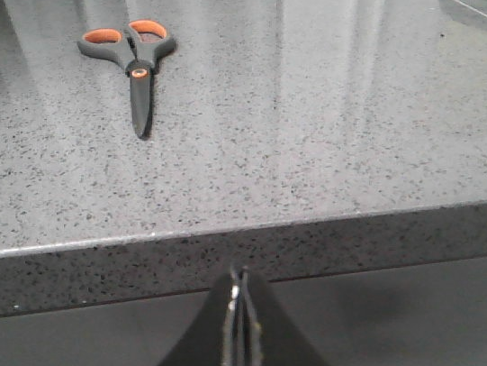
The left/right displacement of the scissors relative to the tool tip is 3.3 inches to the left.
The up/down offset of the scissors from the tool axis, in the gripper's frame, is 1.8 inches up.
